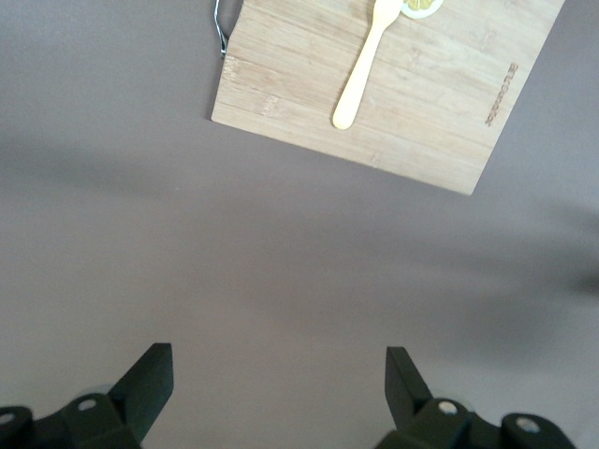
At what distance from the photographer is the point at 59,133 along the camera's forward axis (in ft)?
1.16

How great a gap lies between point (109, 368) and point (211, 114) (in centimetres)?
34.8

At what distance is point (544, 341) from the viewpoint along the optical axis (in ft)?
2.03

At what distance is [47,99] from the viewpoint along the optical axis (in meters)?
0.34

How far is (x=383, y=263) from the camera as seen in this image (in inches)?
19.28

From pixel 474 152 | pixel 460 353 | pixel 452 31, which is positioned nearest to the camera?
pixel 452 31

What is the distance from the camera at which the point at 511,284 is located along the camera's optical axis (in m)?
0.55

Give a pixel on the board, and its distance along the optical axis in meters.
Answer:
[421,104], 0.400 meters

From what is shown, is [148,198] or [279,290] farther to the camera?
[279,290]

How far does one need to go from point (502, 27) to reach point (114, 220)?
1.536 feet

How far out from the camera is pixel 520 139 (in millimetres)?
460

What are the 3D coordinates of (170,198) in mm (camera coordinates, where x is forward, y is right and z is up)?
(399, -145, 33)

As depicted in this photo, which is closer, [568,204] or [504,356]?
[568,204]

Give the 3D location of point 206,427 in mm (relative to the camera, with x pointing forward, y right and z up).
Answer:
(535, -143, -297)

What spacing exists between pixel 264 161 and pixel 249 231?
0.09 m

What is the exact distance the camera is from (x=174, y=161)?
0.39m

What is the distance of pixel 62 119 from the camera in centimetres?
35.0

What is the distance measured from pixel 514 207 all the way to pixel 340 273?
260 mm
